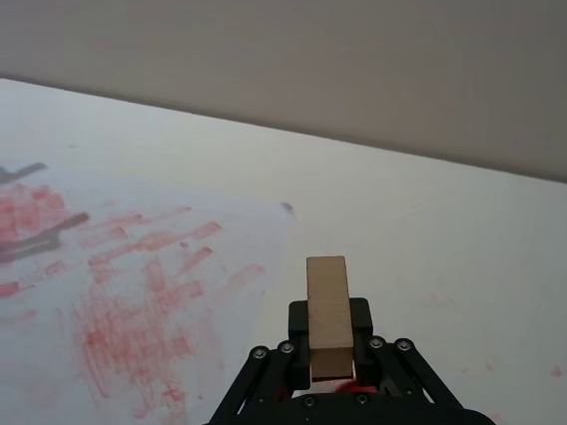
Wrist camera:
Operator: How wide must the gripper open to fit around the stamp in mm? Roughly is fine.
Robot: 18 millimetres
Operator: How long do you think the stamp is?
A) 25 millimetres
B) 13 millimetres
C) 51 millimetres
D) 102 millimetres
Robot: C
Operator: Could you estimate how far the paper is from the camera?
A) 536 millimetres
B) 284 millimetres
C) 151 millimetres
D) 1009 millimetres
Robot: B
